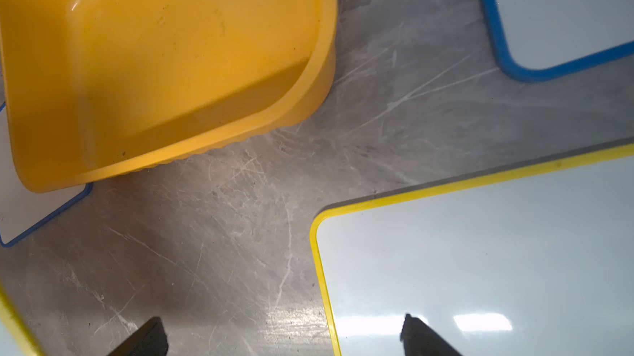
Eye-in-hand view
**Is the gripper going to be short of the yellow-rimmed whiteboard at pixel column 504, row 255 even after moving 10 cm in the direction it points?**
No

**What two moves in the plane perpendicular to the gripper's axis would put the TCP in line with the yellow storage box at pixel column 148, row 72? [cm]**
15.2 cm left / 8.0 cm up

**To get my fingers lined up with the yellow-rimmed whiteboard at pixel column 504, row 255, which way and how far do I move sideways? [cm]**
13.7 cm right

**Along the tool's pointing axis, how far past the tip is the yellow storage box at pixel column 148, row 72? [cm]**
22.9 cm

